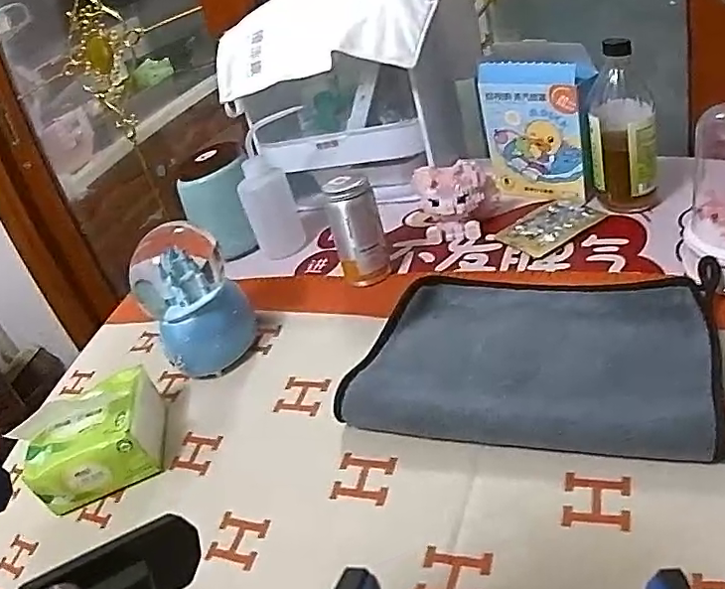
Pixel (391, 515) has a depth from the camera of 40.5 centimetres.
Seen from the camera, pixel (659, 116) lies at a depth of 76.4 centimetres.
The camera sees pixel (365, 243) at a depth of 62.8 centimetres.
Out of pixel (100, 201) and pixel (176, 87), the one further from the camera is pixel (100, 201).
